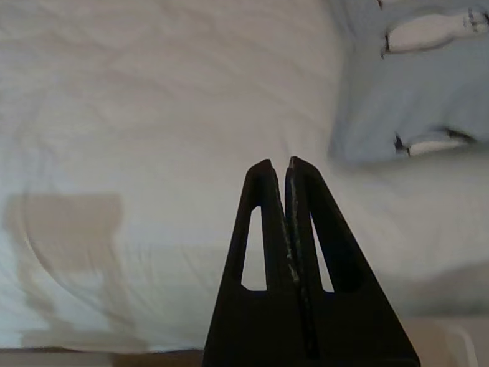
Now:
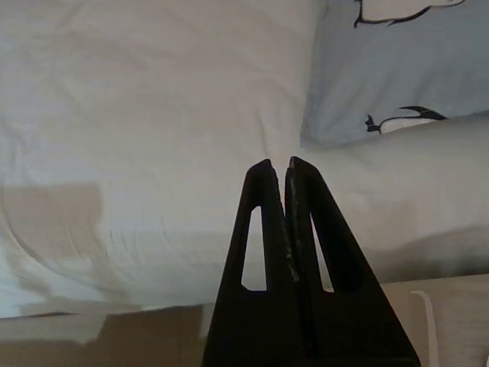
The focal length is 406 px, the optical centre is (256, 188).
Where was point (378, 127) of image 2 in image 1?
[407, 149]
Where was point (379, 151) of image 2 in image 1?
[409, 176]
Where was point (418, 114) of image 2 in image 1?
[448, 138]
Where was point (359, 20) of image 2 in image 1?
[386, 51]
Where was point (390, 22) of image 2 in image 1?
[417, 51]
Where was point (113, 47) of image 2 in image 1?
[150, 82]
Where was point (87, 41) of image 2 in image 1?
[126, 77]
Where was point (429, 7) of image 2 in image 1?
[454, 38]
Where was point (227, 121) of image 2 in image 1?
[253, 146]
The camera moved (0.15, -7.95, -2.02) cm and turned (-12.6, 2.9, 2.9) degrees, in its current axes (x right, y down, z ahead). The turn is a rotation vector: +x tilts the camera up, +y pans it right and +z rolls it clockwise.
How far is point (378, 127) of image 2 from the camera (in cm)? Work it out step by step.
Same point in image 1: (407, 149)
Lens distortion: small
With the camera's turn undone = (407, 149) rotated by (12.6, -2.9, -2.9) degrees = (386, 49)
Disparity in y = 49 - 127 = -78 px
Pixels from centre = 49 - 188 = -139 px
Depth = (focal length · move down - pixels from centre · move ahead) / disparity = (406 · (-7.95) - (-139) · (-2.02)) / (-78) = (-3227.7 - 280.78) / (-78) = -3508.48 / (-78) = 45.0 cm
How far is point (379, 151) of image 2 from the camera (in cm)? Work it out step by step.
Same point in image 1: (409, 176)
Lens distortion: small
With the camera's turn undone = (409, 176) rotated by (12.6, -2.9, -2.9) degrees = (387, 78)
Disparity in y = 78 - 151 = -73 px
Pixels from centre = 78 - 188 = -110 px
Depth = (focal length · move down - pixels from centre · move ahead) / disparity = (406 · (-7.95) - (-110) · (-2.02)) / (-73) = (-3227.7 - 222.2) / (-73) = -3449.9 / (-73) = 47.3 cm
